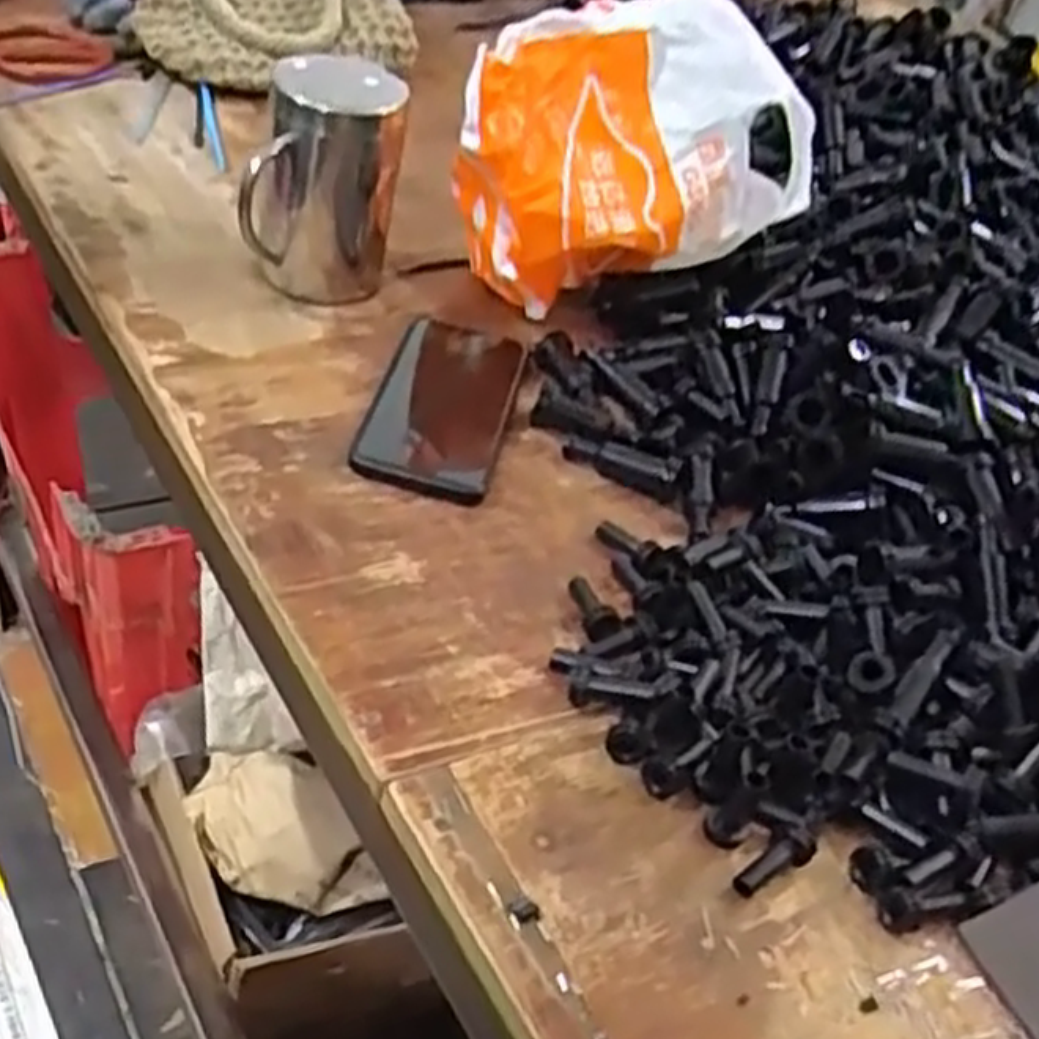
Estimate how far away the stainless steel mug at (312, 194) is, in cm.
69.5
